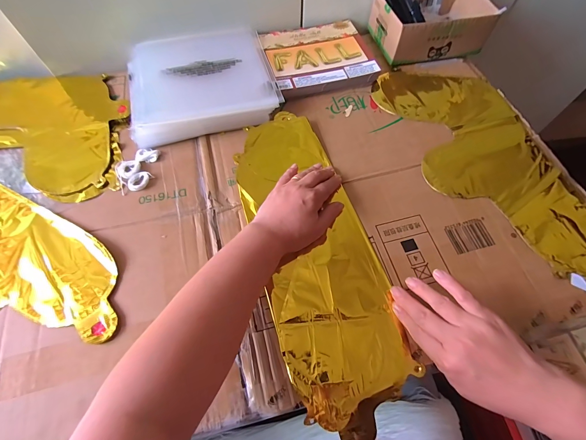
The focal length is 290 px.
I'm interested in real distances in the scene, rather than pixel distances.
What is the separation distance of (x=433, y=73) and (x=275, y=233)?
0.45 metres

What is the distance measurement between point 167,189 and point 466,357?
1.337 ft

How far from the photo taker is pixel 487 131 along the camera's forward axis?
1.542ft

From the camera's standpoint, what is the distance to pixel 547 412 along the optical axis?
24.4cm

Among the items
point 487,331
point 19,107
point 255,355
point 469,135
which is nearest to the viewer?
point 487,331

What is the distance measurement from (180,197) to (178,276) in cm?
11.5

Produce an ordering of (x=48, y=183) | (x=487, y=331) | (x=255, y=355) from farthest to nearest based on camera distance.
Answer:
(x=48, y=183) → (x=255, y=355) → (x=487, y=331)

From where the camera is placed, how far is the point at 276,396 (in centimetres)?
30.5

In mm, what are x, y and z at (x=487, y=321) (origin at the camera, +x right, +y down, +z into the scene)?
(183, 95, 276)

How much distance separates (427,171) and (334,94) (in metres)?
0.21

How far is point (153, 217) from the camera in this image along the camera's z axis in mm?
396

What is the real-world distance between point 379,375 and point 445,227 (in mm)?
208

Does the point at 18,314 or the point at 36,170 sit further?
the point at 36,170

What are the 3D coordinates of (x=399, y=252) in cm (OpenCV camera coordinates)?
(13.7, 4.2, 37.7)

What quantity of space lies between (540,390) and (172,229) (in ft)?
1.36

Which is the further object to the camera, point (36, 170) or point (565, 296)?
point (36, 170)

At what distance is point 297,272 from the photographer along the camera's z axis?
35.9cm

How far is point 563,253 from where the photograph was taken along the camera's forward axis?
1.235 feet

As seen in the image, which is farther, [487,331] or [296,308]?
[296,308]

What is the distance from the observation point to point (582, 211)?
401 mm

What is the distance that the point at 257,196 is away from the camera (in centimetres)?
41.1

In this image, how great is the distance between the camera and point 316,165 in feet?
1.41

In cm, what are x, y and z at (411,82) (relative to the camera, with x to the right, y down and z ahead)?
(21.3, -24.7, 52.6)
